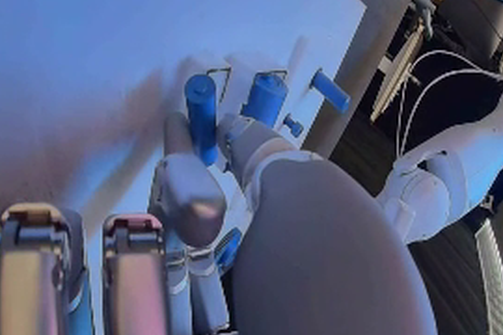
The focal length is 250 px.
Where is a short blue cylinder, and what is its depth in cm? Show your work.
Pixel: (265, 99)
Opposite edges: (250, 90), (282, 104)
Apparent size = sqrt((282 - 250)**2 + (104 - 90)**2) = 35 px
Actual size ~ 2.2 cm
Depth = focal length * actual size / apparent size = 250 * 2.2 / 35 = 15.7 cm
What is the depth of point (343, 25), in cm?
24.3
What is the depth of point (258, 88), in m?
0.144
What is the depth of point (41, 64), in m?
0.068
